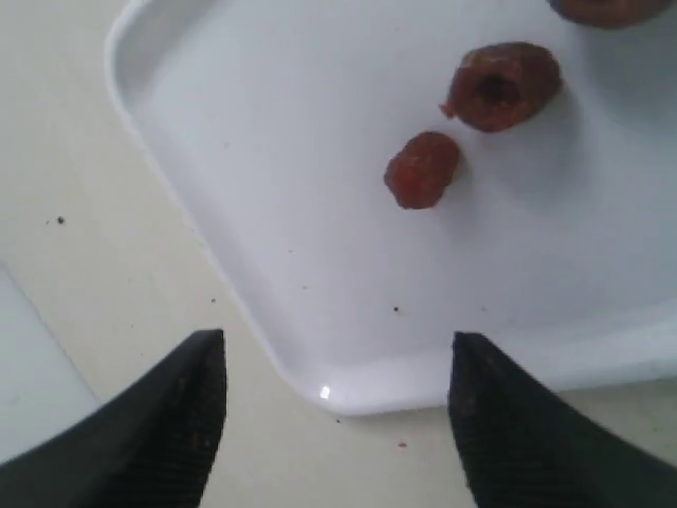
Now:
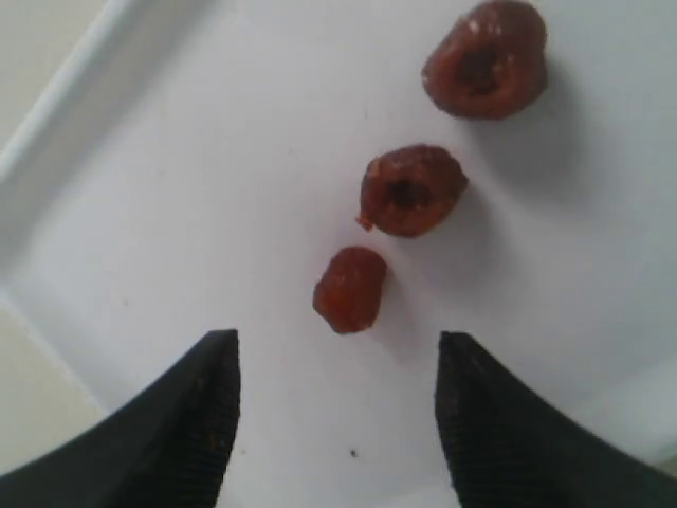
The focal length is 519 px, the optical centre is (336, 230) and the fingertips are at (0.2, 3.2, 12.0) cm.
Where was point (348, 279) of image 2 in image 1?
[420, 161]
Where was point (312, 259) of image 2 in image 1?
[392, 138]
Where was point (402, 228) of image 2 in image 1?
[483, 121]
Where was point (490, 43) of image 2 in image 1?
out of view
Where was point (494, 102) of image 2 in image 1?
[612, 10]
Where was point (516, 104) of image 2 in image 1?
[632, 16]
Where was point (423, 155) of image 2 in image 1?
[523, 53]
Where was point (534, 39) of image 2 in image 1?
out of view
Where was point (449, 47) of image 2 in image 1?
out of view
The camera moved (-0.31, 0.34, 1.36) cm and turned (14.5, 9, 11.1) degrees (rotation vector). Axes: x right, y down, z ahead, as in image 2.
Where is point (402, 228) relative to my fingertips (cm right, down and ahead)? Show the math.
In image 1: (483, 121)
Lens distortion: small
Without the rotation = (483, 121) rotated by (-14.5, -9, -11.1) degrees = (386, 237)
Shift in x = 386 - 402 = -16 px
Pixels from centre = 386 - 336 = 50 px
Depth = (focal length · move right - pixels from centre · move ahead) / shift = (519 · (-0.31) - 50 · 1.36) / (-16) = (-160.89 - 68) / (-16) = -228.89 / (-16) = 14.3 cm
Right of the camera = (x - centre x) · depth / focal length = (402 - 336) · 14.3 / 519 = 1.8 cm
Down from the camera = (y - centre y) · depth / focal length = (228 - 230) · 14.3 / 519 = -0.1 cm
From the fingertips = (right, down, depth) - fingertips = (1.8, -0.1, 14.3) - (0.2, 3.2, 12.0) = (1.6, -3.3, 2.3) cm
Between the fingers? no
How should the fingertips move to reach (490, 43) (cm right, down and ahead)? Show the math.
In image 1: out of view, so can't triangulate
Depth ≈ 11.3 cm
Right of the camera = (x - centre x) · depth / focal length = (490 - 336) · 11.3 / 519 = 3.4 cm
Down from the camera = (y - centre y) · depth / focal length = (43 - 230) · 11.3 / 519 = -4.1 cm
From the fingertips = (right, down, depth) - fingertips = (3.4, -4.1, 11.3) - (0.2, 3.2, 12.0) = (3.2, -7.3, -0.7) cm
Between the fingers? no
